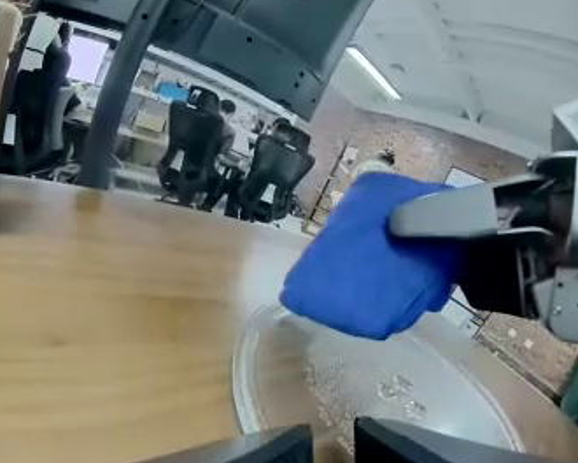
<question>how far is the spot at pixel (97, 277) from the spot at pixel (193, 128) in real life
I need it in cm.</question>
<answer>205.7 centimeters</answer>
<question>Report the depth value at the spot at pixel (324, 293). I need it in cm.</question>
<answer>17.5 centimeters</answer>
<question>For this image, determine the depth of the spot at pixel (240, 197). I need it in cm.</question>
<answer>225.7 centimeters</answer>
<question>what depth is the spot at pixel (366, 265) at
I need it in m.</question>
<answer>0.174 meters</answer>
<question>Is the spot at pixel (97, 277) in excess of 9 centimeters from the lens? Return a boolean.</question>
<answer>true</answer>
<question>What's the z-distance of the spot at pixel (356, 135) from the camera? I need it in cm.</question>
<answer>447.6 centimeters</answer>
